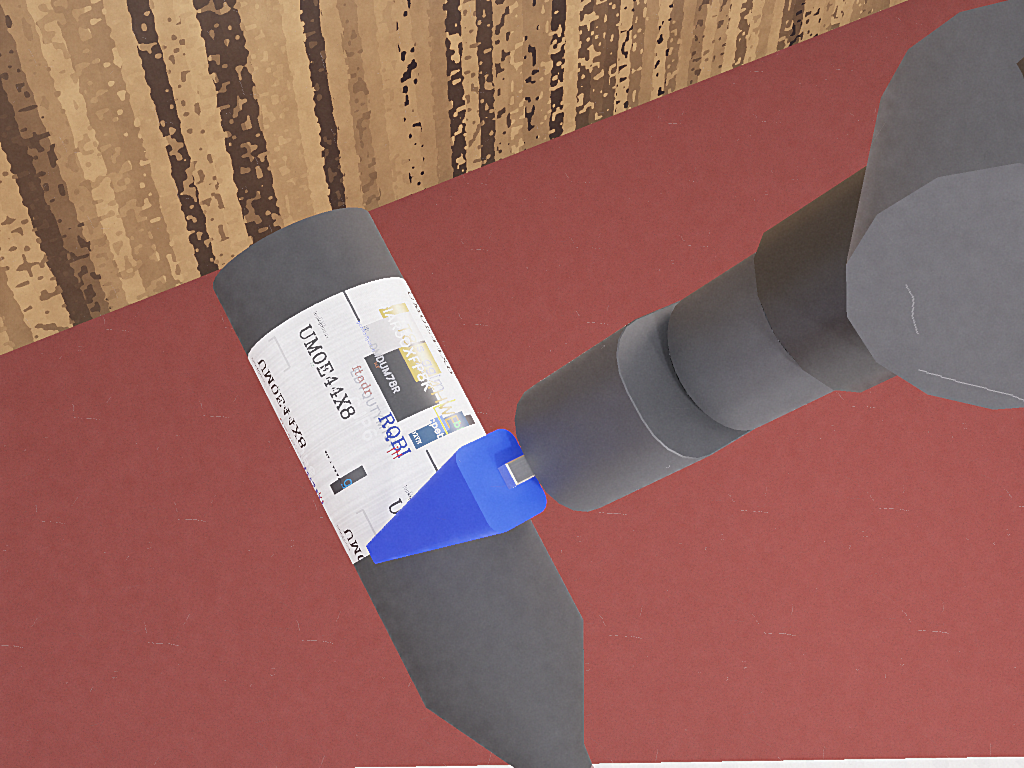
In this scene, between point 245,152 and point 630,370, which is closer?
point 630,370

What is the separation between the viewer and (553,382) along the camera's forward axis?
0.41 m

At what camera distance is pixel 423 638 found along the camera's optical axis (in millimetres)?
513

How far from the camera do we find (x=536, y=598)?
1.699ft

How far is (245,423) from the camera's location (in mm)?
2032

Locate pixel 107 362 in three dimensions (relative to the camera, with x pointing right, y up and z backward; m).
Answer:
(-0.781, 0.042, -2.146)

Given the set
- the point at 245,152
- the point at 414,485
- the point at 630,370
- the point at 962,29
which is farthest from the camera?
the point at 245,152

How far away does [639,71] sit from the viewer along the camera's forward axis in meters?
2.70

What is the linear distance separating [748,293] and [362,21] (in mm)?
1970

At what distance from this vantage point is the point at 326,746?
1594 millimetres

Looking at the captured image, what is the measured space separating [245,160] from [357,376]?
71.25 inches

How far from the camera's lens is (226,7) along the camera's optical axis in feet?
6.54

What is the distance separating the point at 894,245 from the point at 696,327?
0.10 meters

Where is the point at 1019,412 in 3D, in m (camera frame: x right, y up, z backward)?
(0.930, -0.052, -2.036)

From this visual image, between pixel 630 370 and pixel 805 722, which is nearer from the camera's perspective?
pixel 630 370

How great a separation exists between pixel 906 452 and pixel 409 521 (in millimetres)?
1686

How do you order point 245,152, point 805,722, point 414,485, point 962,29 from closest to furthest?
point 962,29 < point 414,485 < point 805,722 < point 245,152

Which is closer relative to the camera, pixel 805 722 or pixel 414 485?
pixel 414 485

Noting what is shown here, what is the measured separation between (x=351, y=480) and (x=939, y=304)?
0.981 feet

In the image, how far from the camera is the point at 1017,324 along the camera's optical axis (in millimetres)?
293

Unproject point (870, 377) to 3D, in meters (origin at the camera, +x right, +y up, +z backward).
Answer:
(0.113, 0.002, -0.349)

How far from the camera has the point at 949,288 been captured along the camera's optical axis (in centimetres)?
29.2

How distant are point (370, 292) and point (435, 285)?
5.824 ft
